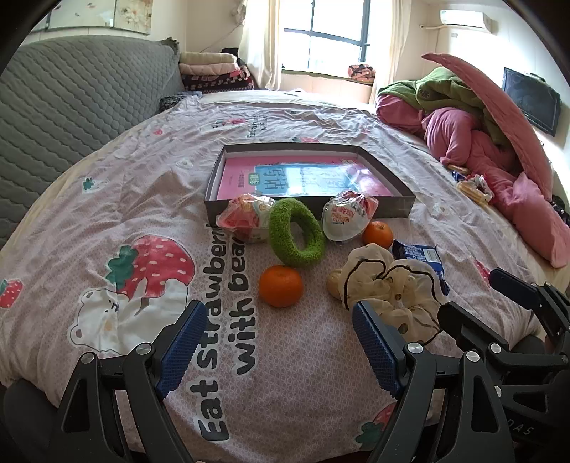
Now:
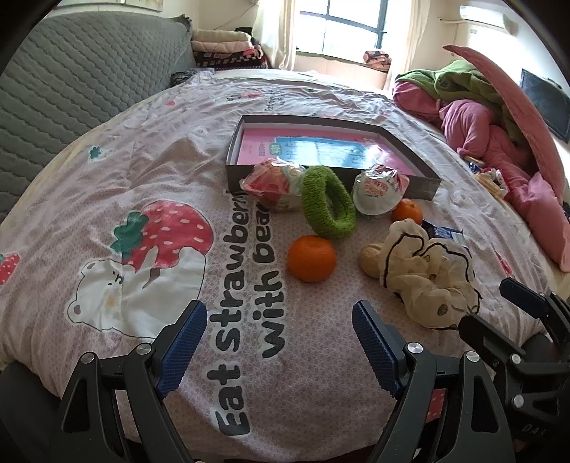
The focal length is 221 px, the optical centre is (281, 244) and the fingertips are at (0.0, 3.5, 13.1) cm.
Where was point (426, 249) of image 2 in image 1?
[387, 272]
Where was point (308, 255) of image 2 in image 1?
[276, 284]
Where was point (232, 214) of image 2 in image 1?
[211, 247]
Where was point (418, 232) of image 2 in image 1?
[380, 256]
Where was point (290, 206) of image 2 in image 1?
[262, 238]
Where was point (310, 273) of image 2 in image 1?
[278, 300]
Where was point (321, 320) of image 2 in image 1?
[289, 341]
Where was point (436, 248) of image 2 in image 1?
[397, 270]
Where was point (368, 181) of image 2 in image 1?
[334, 209]
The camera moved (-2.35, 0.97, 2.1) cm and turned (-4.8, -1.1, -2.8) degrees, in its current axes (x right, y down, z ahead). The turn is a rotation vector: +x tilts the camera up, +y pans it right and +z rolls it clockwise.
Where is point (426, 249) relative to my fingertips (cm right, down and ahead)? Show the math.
Match in image 1: (387, 272)
Lens distortion: too large to triangulate
Estimated depth: about 14.7 cm
Right of the camera: about 11.5 cm
Down from the camera: about 0.4 cm
From the fingertips = (right, down, depth) - fingertips = (11.5, 0.4, 14.7) - (0.0, 3.5, 13.1) = (11.5, -3.1, 1.6) cm
Between the fingers? no
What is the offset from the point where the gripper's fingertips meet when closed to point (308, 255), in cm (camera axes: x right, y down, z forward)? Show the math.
Match in image 1: (276, 284)
Lens distortion: small
Corrected for the turn = (276, 284) rotated by (4.8, 1.1, 2.8) degrees = (279, 265)
Parallax in x = 279 - 308 = -29 px
Pixels from centre = 279 - 281 = -2 px
Depth = (focal length * move right - pixels from centre * move ahead) / parallax = (221 * (-2.35) - (-2) * 2.1) / (-29) = (-519.35 - (-4.2)) / (-29) = -515.15 / (-29) = 17.8 cm
Right of the camera = (x - centre x) * depth / focal length = (308 - 281) * 17.8 / 221 = 2.2 cm
Down from the camera = (y - centre y) * depth / focal length = (255 - 244) * 17.8 / 221 = 0.9 cm
From the fingertips = (right, down, depth) - fingertips = (2.2, 0.9, 17.8) - (0.0, 3.5, 13.1) = (2.2, -2.6, 4.7) cm
Between the fingers? no
